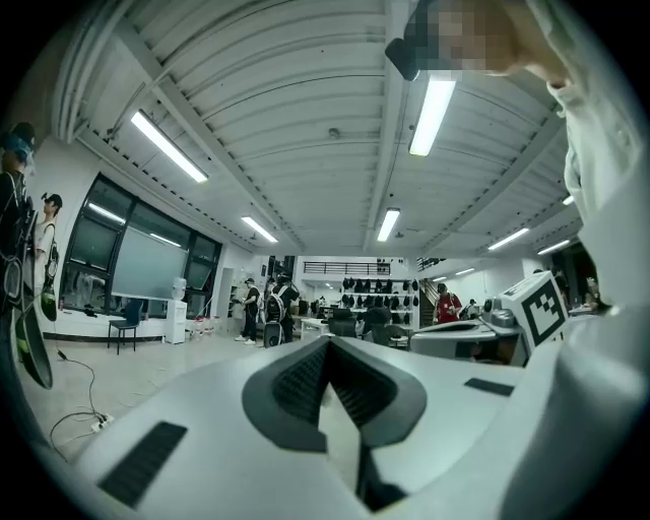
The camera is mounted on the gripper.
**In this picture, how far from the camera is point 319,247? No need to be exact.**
That's 4.8 metres.

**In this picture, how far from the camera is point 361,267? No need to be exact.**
That's 5.2 metres.

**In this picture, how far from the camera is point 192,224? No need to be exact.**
That's 3.0 metres.

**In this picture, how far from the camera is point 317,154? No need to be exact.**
That's 1.7 metres.

